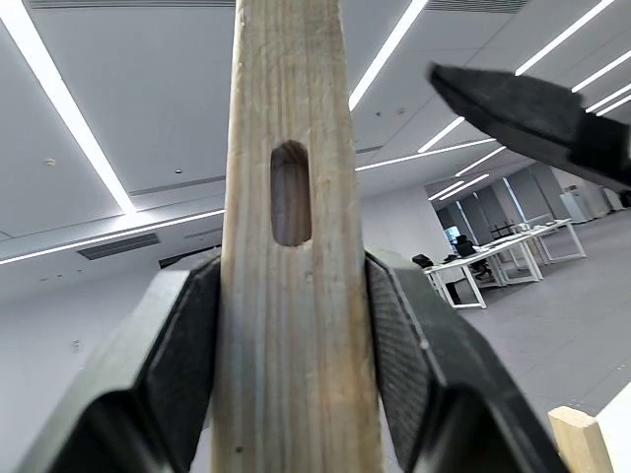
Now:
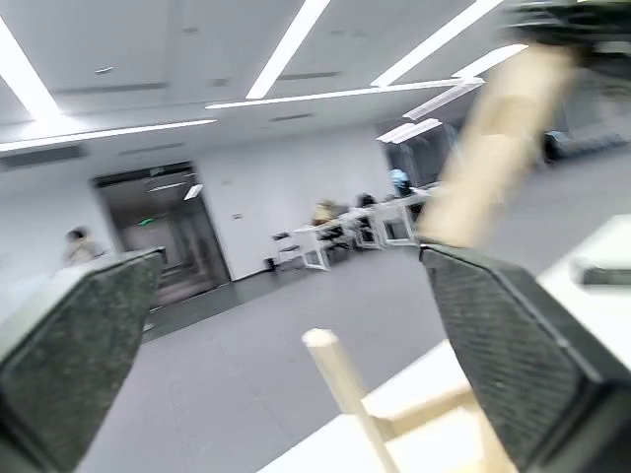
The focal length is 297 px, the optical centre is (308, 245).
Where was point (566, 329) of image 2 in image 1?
on the gripper
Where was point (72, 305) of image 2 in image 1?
on the gripper
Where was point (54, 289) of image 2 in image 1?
on the gripper
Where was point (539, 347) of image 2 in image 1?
on the gripper
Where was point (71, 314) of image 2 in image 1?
on the gripper
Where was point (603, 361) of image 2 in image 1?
on the gripper
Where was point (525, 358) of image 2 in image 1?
on the gripper
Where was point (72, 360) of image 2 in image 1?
on the gripper
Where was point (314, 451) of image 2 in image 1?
out of view
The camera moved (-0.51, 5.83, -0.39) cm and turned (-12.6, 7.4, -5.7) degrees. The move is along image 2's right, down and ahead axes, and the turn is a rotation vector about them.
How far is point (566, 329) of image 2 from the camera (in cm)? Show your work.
Match in image 1: it moves with the camera, so can't triangulate
Estimated depth ≈ 6.2 cm
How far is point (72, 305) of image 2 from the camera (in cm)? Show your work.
Match in image 1: it moves with the camera, so can't triangulate
Estimated depth ≈ 7.0 cm
